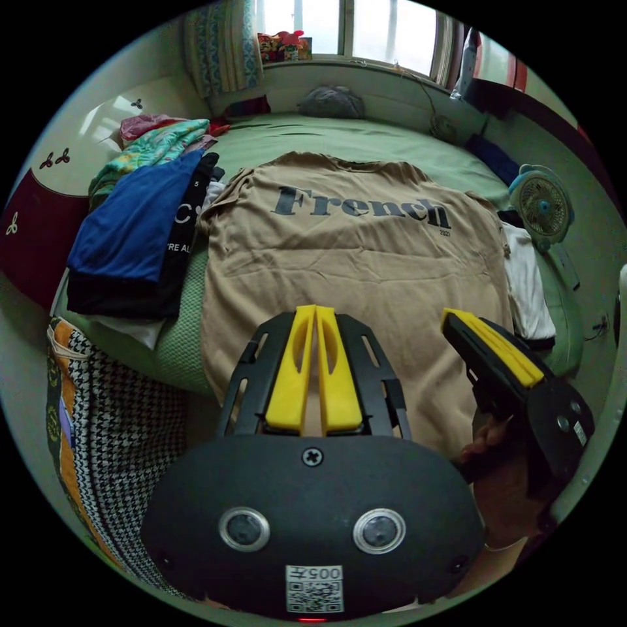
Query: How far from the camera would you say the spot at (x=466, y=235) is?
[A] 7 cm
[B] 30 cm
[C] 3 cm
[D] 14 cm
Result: B
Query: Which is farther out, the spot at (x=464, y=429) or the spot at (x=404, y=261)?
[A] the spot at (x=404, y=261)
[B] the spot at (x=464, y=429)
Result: A
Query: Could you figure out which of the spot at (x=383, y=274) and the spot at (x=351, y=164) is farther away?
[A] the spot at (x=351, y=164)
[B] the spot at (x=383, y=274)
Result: A
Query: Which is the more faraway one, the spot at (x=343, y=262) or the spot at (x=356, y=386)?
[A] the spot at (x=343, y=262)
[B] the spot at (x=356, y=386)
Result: A
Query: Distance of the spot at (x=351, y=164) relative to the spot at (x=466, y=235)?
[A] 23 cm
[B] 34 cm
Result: B
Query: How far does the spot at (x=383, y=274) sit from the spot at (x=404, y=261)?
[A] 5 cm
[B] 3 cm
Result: A
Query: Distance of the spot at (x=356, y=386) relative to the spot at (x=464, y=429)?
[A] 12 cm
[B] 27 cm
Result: B
